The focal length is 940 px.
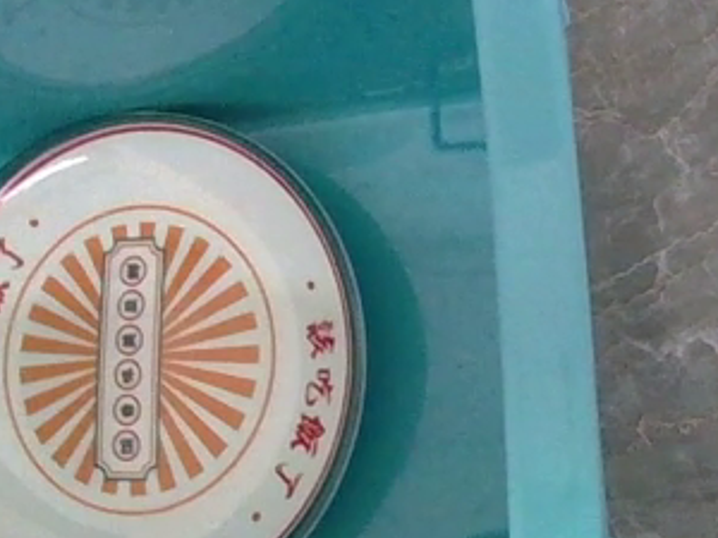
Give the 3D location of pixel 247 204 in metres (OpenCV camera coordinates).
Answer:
(-0.038, -0.023, 0.341)

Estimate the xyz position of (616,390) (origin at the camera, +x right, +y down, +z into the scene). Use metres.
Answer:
(0.089, 0.042, 0.315)

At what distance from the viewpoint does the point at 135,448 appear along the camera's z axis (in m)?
0.350

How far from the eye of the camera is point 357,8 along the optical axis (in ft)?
0.918

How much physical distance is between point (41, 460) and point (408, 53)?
0.655 ft

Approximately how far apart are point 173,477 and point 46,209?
0.370 feet

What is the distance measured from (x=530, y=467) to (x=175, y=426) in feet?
0.729

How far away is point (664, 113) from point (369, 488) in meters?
0.170

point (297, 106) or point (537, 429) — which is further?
point (297, 106)

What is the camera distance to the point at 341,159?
0.357 metres

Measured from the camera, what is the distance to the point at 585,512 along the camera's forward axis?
0.140m

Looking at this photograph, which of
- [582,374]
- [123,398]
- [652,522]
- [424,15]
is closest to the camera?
[582,374]

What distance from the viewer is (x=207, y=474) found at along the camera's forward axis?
0.339 m

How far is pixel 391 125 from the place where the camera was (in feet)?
1.154

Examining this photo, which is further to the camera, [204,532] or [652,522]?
[204,532]

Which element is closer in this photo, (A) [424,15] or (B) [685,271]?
(A) [424,15]

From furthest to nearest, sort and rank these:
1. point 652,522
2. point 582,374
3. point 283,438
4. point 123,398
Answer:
point 123,398
point 283,438
point 652,522
point 582,374

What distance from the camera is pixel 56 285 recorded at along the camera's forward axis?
1.225 ft

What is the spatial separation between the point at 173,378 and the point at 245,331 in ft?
0.103

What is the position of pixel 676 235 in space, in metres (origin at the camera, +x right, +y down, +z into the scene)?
(0.110, -0.012, 0.313)

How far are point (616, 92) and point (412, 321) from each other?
11.1cm

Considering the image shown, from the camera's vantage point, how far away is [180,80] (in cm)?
33.6

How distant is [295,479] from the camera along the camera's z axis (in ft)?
1.056
